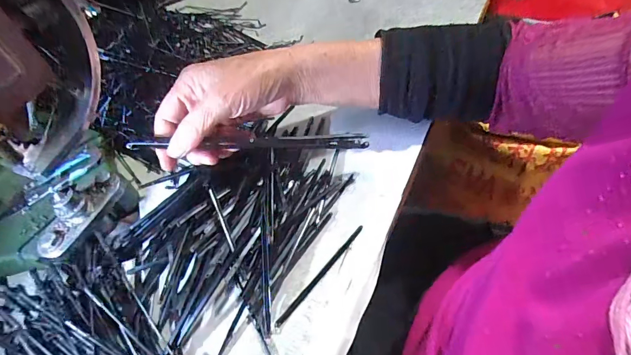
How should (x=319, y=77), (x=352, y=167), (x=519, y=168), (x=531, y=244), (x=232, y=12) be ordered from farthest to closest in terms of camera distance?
(x=519, y=168), (x=232, y=12), (x=352, y=167), (x=319, y=77), (x=531, y=244)

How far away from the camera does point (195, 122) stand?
28.4cm

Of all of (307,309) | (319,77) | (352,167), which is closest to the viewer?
(307,309)

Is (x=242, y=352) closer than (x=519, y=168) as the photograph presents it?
Yes

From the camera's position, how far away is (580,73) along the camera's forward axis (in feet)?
0.872

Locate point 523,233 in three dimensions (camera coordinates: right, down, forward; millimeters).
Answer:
(141, 38, 259)

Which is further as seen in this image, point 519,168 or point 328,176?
point 519,168

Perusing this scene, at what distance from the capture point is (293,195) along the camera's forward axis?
322 millimetres

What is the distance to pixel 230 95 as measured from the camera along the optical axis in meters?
0.280

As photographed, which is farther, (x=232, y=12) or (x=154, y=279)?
(x=232, y=12)

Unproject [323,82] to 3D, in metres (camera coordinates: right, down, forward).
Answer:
(0.006, -0.078, 0.315)

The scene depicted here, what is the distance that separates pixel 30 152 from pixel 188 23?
0.273 meters

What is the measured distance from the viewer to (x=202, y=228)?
30.2cm

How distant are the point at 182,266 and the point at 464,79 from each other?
11.20 inches

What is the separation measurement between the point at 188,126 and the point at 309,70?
102 millimetres

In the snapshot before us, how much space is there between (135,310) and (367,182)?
0.686 ft

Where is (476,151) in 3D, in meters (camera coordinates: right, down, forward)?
(0.251, -0.040, 0.599)

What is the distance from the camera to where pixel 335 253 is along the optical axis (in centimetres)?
30.3

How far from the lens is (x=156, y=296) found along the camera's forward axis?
29.4 cm

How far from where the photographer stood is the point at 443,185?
636 millimetres

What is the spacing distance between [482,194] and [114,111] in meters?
0.539

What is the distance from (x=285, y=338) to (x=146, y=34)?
33.1 centimetres

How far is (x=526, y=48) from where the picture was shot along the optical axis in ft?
1.036
